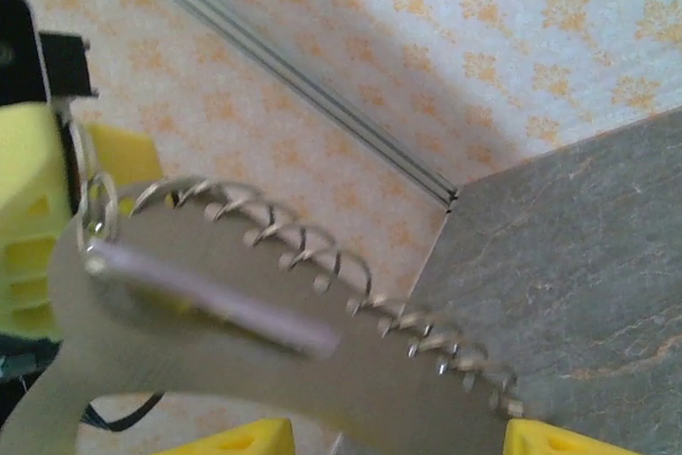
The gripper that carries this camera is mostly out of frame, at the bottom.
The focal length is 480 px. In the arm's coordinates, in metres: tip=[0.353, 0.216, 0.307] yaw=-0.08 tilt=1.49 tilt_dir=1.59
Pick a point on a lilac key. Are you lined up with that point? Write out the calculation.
Lilac key: pixel (209, 294)
Where the gripper would land if lowered straight down: below the image
Error right in the image ≈ -0.008 m
Error up in the image ≈ 0.018 m
Image right, in the arm's axes = (cos(yaw), sin(yaw)) = (cos(-0.08), sin(-0.08)) = (0.997, -0.080)
Image up, in the arm's axes = (-sin(yaw), cos(yaw)) = (0.080, 0.997)
Move = error right × image right + error up × image up = -0.008 × (0.997, -0.080) + 0.018 × (0.080, 0.997) = (-0.007, 0.019) m
Target = tip + move = (0.353, 0.216) + (-0.007, 0.019) = (0.346, 0.235) m
Length of the move = √((-0.007)² + 0.019²) = 0.02025 m
Lined up (within 0.02 m)? 0.02025 ≥ 0.02, so no
